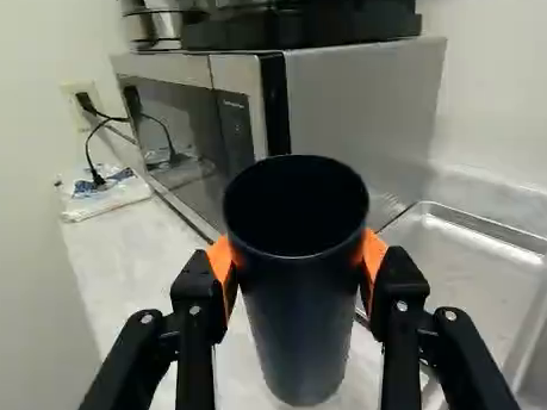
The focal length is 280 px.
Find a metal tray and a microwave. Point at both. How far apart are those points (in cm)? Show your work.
Metal tray: at (492, 269), depth ≈ 42.5 cm
Microwave: at (209, 113), depth ≈ 33.2 cm
Gap across the image ≈ 44.9 cm
Depth gap = 42.5 - 33.2 = 9.3 cm
Distance = √(gap across the image² + depth gap²) = √(44.9² + 9.3²) = 45.9 cm
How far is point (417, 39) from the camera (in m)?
0.395
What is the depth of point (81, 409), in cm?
8.6
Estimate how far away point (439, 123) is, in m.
0.559
